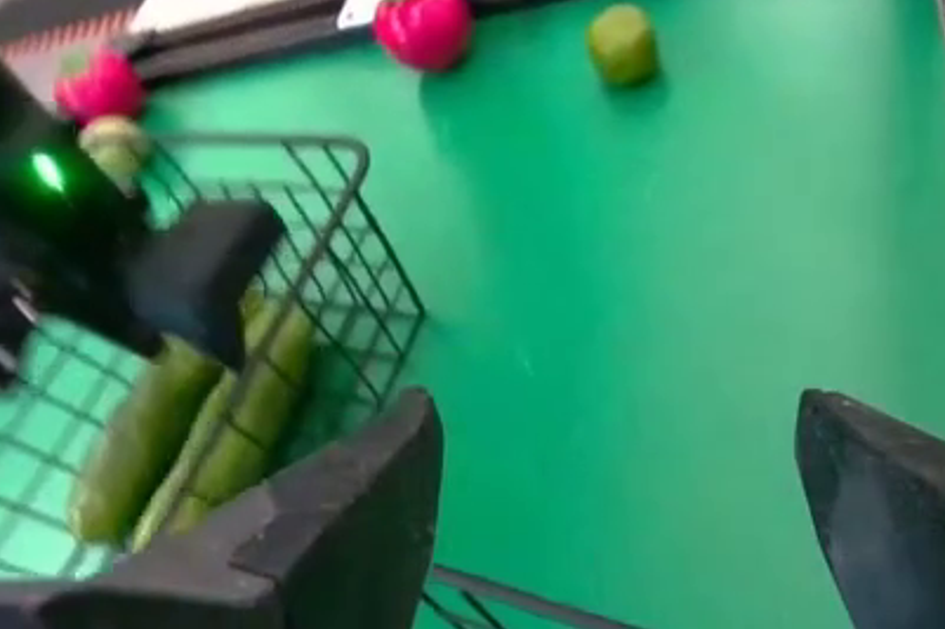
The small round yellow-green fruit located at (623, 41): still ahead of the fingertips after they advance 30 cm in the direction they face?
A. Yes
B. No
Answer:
A.
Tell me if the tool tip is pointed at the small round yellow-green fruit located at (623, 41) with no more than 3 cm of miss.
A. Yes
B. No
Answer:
B.
